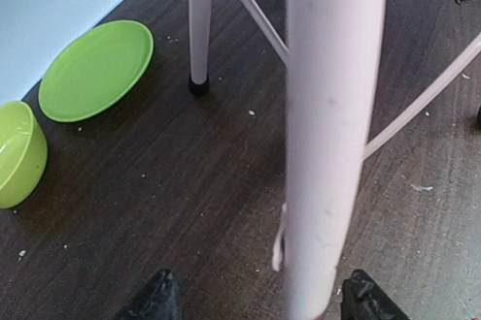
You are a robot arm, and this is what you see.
(1) Measured horizontally, which side edge of the photo is a longer distance from the green plate seen at (x=96, y=70): left or right?
Solution: right
(2) If this photo were flipped left to right, which half would the green bowl seen at (x=6, y=154) appear in, left or right?
Solution: right
